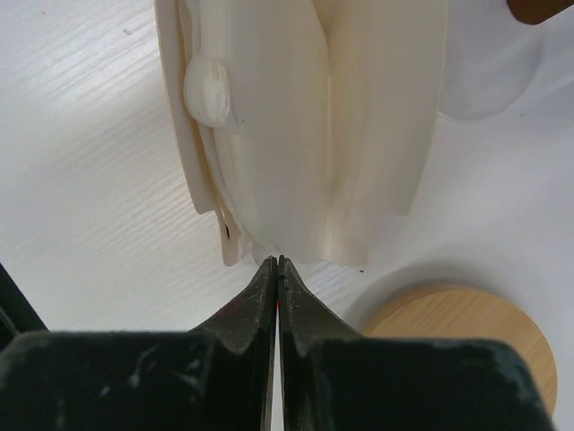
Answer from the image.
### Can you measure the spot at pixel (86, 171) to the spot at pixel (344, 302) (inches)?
6.4 inches.

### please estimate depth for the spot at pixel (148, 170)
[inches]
7.6 inches.

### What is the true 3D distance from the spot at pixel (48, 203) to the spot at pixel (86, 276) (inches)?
1.8 inches.

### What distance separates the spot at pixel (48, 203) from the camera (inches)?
7.5 inches.

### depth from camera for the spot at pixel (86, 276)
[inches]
7.7 inches.

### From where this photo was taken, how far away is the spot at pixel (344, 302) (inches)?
8.1 inches.

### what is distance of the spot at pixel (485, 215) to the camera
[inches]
8.1 inches.

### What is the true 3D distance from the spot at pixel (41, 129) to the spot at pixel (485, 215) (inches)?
10.0 inches.

